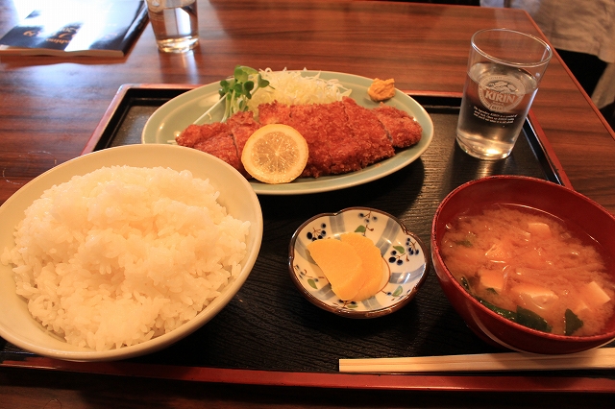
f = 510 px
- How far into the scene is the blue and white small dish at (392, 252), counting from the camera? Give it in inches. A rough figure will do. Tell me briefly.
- Roughly 13 inches from the viewpoint.
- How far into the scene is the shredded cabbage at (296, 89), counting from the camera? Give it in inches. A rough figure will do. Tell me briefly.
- Roughly 19 inches from the viewpoint.
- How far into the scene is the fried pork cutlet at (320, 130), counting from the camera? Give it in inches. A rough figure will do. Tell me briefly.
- Roughly 16 inches from the viewpoint.
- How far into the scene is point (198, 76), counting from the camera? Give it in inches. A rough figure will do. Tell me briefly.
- Roughly 21 inches from the viewpoint.
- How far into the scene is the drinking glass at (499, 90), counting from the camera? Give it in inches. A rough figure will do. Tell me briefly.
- Roughly 15 inches from the viewpoint.
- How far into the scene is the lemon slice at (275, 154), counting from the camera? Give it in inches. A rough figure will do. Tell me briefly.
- Roughly 15 inches from the viewpoint.
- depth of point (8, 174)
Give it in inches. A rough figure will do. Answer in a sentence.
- Point (8, 174) sits about 16 inches away.
